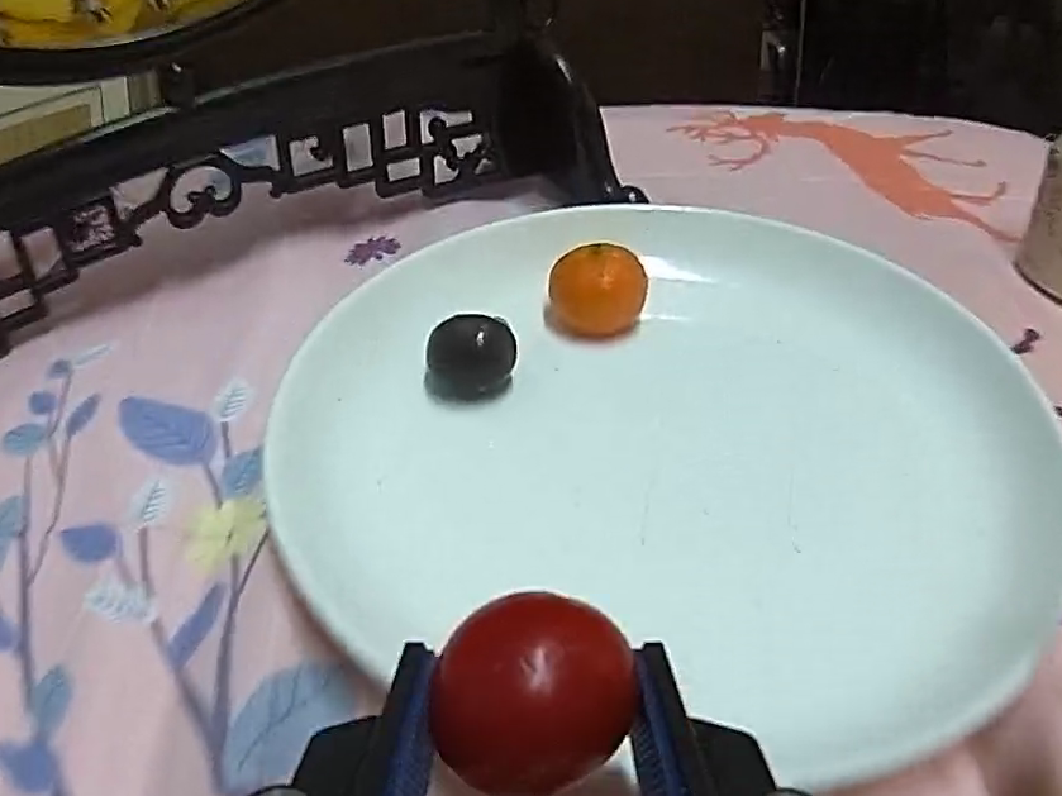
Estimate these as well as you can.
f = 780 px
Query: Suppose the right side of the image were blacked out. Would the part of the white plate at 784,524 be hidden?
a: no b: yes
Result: b
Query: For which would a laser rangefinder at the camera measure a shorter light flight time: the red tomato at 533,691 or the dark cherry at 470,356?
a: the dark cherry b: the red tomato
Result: b
